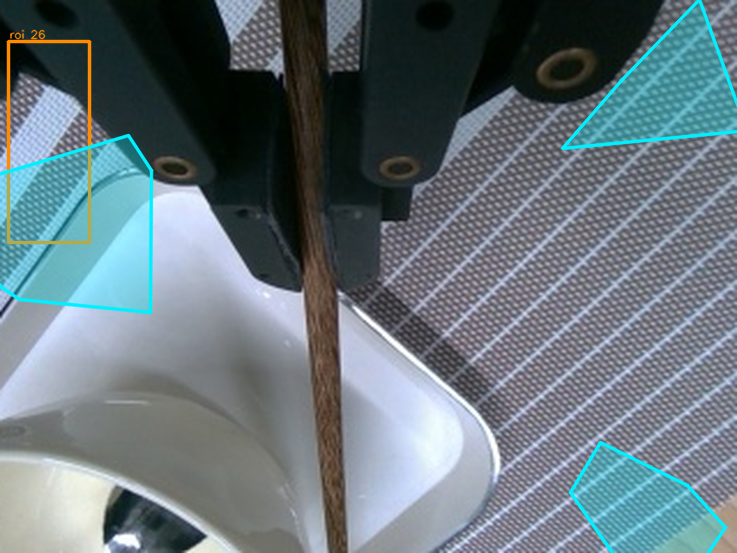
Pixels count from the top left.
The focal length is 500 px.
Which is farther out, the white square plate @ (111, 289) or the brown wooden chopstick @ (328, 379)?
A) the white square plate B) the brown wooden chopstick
A
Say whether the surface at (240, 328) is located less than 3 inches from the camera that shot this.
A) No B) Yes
A
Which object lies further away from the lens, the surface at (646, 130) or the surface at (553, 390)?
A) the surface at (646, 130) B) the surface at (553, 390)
B
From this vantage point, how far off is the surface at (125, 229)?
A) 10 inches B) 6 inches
B
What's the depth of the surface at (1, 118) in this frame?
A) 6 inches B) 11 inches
A
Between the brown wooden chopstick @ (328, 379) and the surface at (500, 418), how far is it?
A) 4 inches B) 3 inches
B
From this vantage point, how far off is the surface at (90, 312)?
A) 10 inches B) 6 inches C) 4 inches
B
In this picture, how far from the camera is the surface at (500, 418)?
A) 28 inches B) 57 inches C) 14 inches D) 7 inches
D
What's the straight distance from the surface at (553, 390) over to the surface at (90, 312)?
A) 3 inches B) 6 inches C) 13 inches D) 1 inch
B
